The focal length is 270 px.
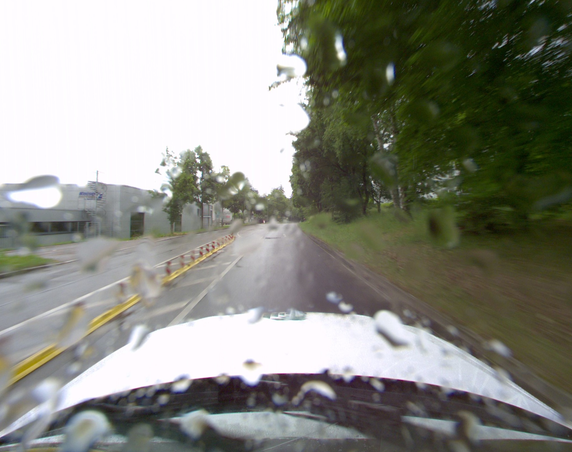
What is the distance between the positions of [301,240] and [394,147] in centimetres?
973

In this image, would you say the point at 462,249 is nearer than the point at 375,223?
Yes

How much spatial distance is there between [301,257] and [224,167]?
29.8 meters

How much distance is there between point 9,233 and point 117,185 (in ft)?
33.0

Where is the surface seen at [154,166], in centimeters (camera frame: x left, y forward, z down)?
(1107, 2202, -497)

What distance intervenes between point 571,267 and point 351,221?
16006mm

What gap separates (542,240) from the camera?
21.8 ft

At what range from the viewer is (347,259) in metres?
8.70

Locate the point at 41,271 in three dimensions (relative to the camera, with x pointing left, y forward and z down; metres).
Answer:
(7.31, 7.98, 1.32)

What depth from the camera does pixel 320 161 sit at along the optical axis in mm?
23537

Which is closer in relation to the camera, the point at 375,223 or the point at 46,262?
the point at 46,262

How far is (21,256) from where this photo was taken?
9778 millimetres

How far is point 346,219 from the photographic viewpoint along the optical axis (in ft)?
71.7

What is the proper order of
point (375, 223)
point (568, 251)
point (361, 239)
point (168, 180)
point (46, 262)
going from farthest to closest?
point (168, 180), point (375, 223), point (361, 239), point (46, 262), point (568, 251)

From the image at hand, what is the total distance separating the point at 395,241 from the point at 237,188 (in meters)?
32.5

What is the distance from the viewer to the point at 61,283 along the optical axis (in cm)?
645

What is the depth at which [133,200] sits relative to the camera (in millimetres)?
28871

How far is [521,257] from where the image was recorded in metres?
5.31

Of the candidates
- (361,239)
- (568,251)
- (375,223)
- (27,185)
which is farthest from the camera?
(27,185)

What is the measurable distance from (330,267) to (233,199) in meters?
43.4

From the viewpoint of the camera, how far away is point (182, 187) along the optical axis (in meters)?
22.0

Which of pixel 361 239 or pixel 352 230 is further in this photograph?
pixel 352 230

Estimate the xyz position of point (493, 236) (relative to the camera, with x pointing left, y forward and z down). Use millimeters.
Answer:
(-5946, 7809, 292)
